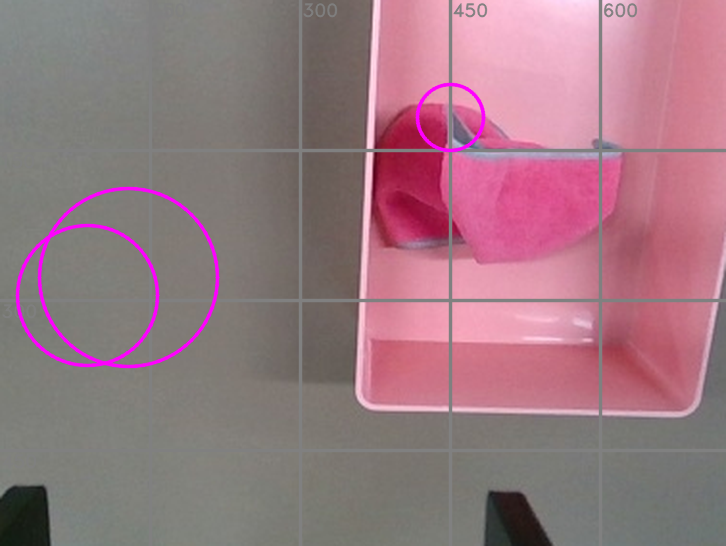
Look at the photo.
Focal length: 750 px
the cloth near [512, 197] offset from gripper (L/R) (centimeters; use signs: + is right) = 13.8
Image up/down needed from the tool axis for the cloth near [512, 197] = up
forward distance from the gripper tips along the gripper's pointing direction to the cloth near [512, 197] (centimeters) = 33.4
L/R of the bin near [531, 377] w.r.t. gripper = right
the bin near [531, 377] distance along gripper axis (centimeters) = 37.9
